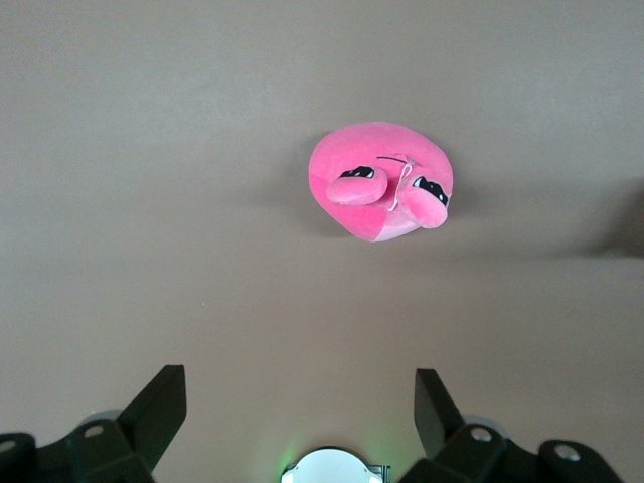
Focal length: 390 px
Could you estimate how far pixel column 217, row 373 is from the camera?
around 0.669 meters
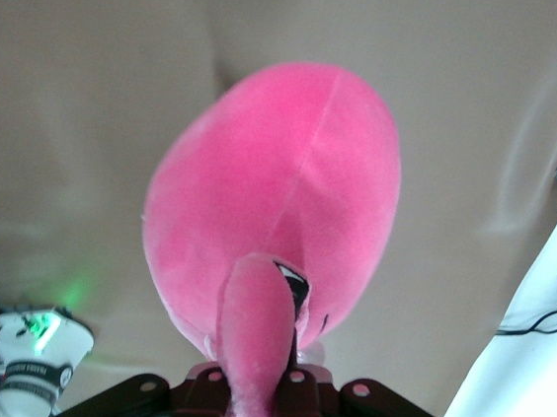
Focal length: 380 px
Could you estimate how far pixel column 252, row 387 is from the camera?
around 0.121 meters
